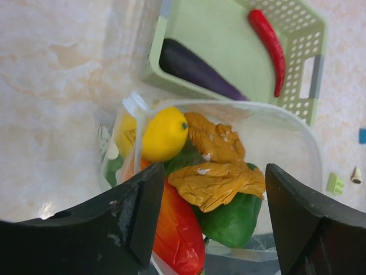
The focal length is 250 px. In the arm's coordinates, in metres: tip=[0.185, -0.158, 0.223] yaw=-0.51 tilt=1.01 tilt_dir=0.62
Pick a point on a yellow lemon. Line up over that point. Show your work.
Yellow lemon: at (163, 133)
Spot straight below the gripper: (121, 152)
Offset right in the image ≈ 0.004 m
Offset up in the image ≈ 0.024 m
Image right, in the arm's axes = (cos(yaw), sin(yaw)) = (cos(-0.51), sin(-0.51)) = (0.873, -0.488)
Image up, in the arm's axes = (-sin(yaw), cos(yaw)) = (0.488, 0.873)
Move = offset right × image right + offset up × image up = 0.004 × (0.873, -0.488) + 0.024 × (0.488, 0.873) = (0.015, 0.019) m
New position = tip + move = (0.185, -0.158) + (0.015, 0.019) = (0.200, -0.139) m
Distance to move = √(0.015² + 0.019²) = 0.024 m
Lined up before the move (within 0.02 m)? 0.024 ≥ 0.02, so no
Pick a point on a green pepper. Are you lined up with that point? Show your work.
Green pepper: at (232, 220)
Spot straight below the gripper: (121, 152)
Offset right in the image ≈ 0.050 m
Offset up in the image ≈ -0.051 m
Image right, in the arm's axes = (cos(yaw), sin(yaw)) = (cos(-0.51), sin(-0.51)) = (0.873, -0.488)
Image up, in the arm's axes = (-sin(yaw), cos(yaw)) = (0.488, 0.873)
Move = offset right × image right + offset up × image up = 0.050 × (0.873, -0.488) + (-0.051) × (0.488, 0.873) = (0.019, -0.069) m
New position = tip + move = (0.185, -0.158) + (0.019, -0.069) = (0.204, -0.227) m
Distance to move = √(0.019² + (-0.069)²) = 0.072 m
Lined up (within 0.02 m)? 0.072 ≥ 0.02, so no
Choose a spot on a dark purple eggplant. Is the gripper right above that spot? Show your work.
Dark purple eggplant: at (198, 69)
Spot straight below the gripper: (121, 152)
Offset right in the image ≈ 0.087 m
Offset up in the image ≈ 0.114 m
Image right, in the arm's axes = (cos(yaw), sin(yaw)) = (cos(-0.51), sin(-0.51)) = (0.873, -0.488)
Image up, in the arm's axes = (-sin(yaw), cos(yaw)) = (0.488, 0.873)
Move = offset right × image right + offset up × image up = 0.087 × (0.873, -0.488) + 0.114 × (0.488, 0.873) = (0.132, 0.057) m
New position = tip + move = (0.185, -0.158) + (0.132, 0.057) = (0.317, -0.101) m
Distance to move = √(0.132² + 0.057²) = 0.144 m
Lined up (within 0.02 m)? 0.144 ≥ 0.02, so no
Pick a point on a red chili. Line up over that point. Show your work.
Red chili: at (269, 46)
Spot straight below the gripper: (121, 152)
Offset right in the image ≈ 0.255 m
Offset up in the image ≈ 0.190 m
Image right, in the arm's axes = (cos(yaw), sin(yaw)) = (cos(-0.51), sin(-0.51)) = (0.873, -0.488)
Image up, in the arm's axes = (-sin(yaw), cos(yaw)) = (0.488, 0.873)
Move = offset right × image right + offset up × image up = 0.255 × (0.873, -0.488) + 0.190 × (0.488, 0.873) = (0.315, 0.041) m
New position = tip + move = (0.185, -0.158) + (0.315, 0.041) = (0.500, -0.117) m
Distance to move = √(0.315² + 0.041²) = 0.318 m
Lined up before the move (within 0.02 m)? 0.318 ≥ 0.02, so no
